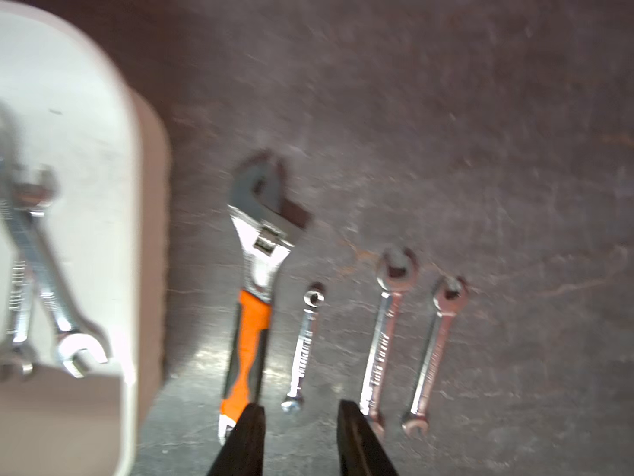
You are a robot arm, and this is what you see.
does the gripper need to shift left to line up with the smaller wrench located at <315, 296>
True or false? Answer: false
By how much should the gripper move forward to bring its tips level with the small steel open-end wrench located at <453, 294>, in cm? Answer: approx. 11.4 centimetres
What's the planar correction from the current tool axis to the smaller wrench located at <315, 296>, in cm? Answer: right: 1.1 centimetres; down: 3.0 centimetres
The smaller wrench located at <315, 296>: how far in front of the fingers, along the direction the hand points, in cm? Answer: approx. 11.3 centimetres
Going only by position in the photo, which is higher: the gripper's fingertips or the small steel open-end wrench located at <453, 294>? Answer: the small steel open-end wrench located at <453, 294>
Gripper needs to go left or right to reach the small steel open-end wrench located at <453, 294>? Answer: right
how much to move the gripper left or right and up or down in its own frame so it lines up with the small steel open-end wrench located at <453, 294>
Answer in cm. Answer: right: 11.1 centimetres; down: 2.9 centimetres
